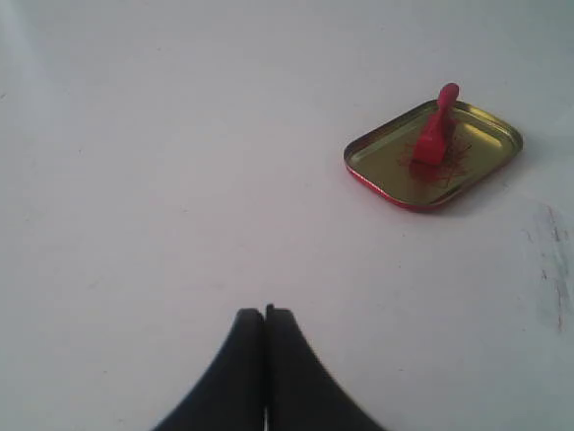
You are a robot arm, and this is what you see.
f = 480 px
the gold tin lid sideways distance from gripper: 17.2 centimeters right
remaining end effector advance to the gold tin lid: 26.6 centimeters
